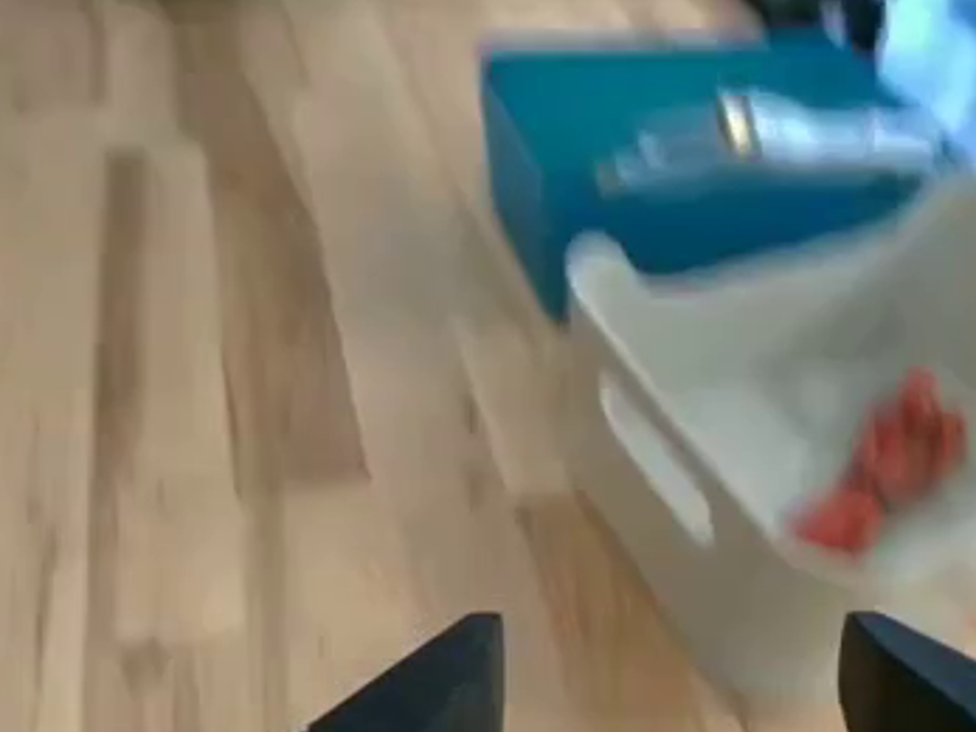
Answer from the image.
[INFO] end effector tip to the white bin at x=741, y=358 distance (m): 0.251
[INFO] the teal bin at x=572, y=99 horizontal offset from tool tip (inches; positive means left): +1.0
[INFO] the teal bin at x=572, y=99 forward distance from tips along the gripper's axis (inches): 14.0
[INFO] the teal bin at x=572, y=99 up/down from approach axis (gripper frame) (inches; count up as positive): +3.0
